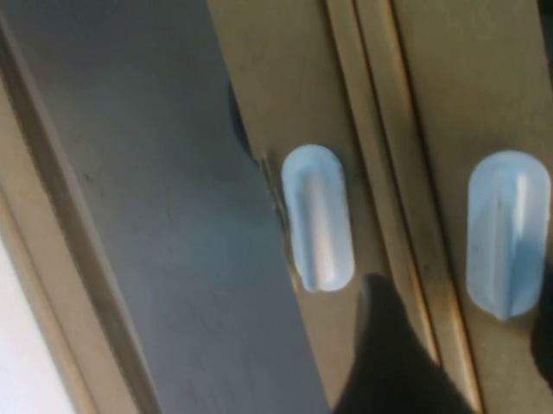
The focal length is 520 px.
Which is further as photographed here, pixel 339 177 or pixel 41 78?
pixel 41 78

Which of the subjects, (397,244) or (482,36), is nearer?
(482,36)

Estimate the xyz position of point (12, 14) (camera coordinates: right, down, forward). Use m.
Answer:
(-0.080, -0.062, 0.163)

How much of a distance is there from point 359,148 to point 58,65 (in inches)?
3.93

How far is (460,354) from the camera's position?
131 mm

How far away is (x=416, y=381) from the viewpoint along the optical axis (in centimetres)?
7.2

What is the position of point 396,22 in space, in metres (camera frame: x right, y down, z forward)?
(0.027, -0.040, 0.111)

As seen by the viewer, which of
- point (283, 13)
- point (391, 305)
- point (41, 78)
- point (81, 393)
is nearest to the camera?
point (391, 305)

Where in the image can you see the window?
(156, 216)

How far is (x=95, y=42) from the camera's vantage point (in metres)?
0.155

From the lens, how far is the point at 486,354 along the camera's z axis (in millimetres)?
130

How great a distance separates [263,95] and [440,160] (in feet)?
0.146

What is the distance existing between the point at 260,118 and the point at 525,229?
0.065 m

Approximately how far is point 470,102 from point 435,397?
67mm

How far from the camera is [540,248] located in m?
0.115

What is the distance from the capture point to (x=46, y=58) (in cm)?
16.3

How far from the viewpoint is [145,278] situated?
0.583 feet

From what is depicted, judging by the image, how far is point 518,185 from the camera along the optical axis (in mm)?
109
